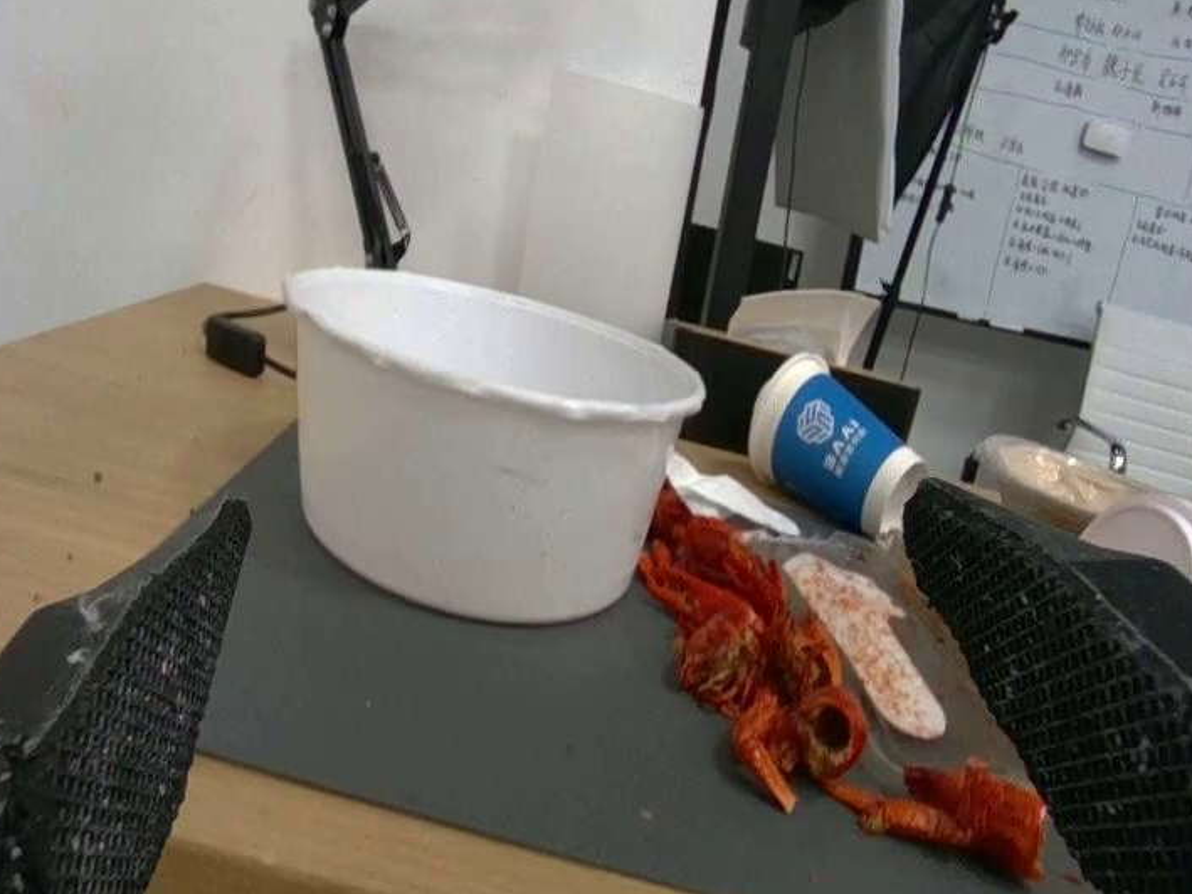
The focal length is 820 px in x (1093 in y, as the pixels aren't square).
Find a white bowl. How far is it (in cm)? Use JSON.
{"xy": [490, 454], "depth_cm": 33.7}
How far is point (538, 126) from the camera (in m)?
0.794
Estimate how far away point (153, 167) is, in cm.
84.4
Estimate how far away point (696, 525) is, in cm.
46.1
